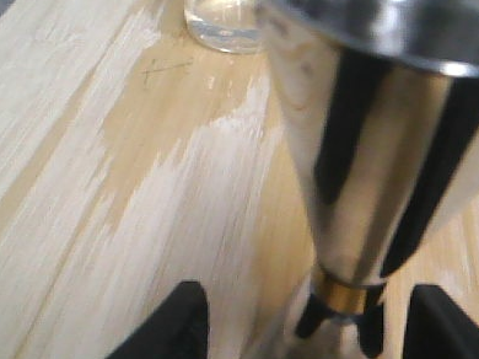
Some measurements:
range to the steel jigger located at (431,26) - 4 inches
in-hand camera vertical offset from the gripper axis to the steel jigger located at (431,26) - Up 2 inches
